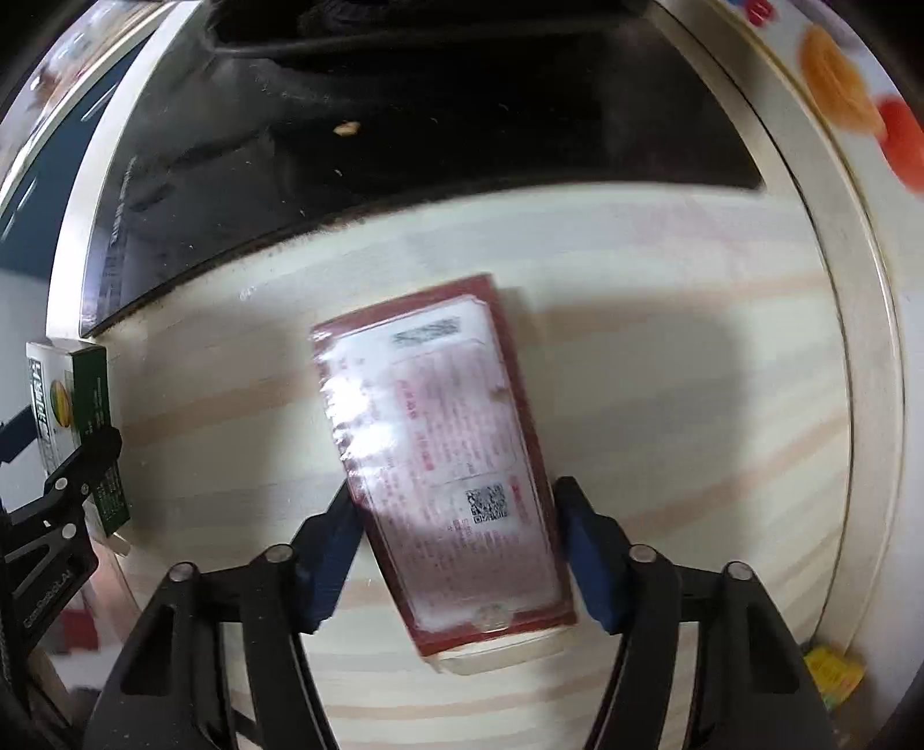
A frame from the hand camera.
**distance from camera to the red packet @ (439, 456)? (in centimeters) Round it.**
9 cm

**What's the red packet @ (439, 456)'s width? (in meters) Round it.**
0.05 m

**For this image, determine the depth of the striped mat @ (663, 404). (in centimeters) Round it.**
10 cm

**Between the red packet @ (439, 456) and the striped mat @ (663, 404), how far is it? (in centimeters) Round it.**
7 cm

